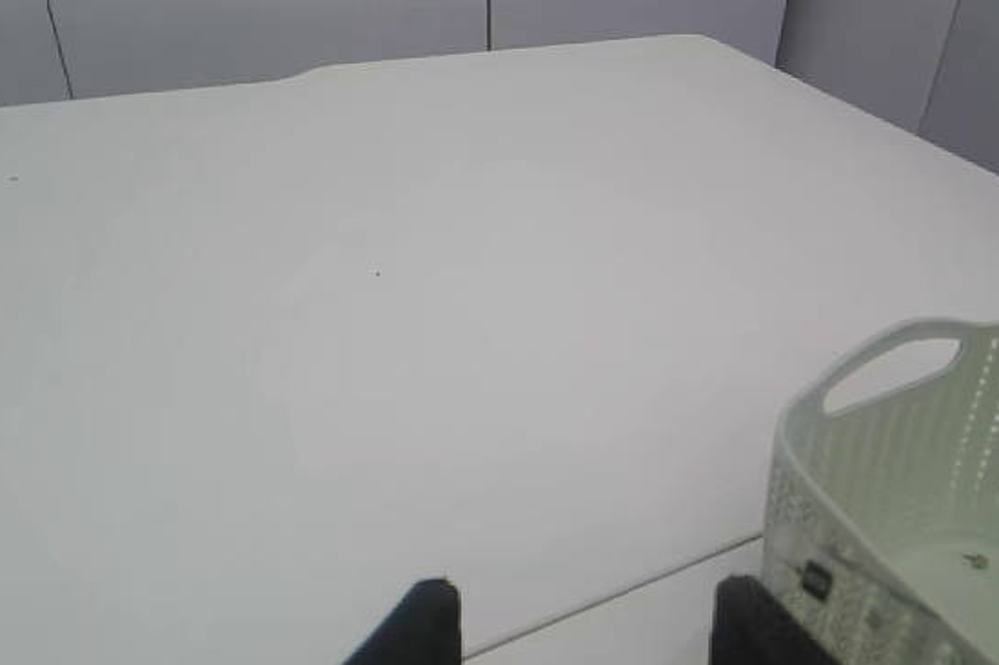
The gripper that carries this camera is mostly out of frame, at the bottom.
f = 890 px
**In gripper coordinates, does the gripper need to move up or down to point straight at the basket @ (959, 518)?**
down

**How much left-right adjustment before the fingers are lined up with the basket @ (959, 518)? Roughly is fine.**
right: 150 mm

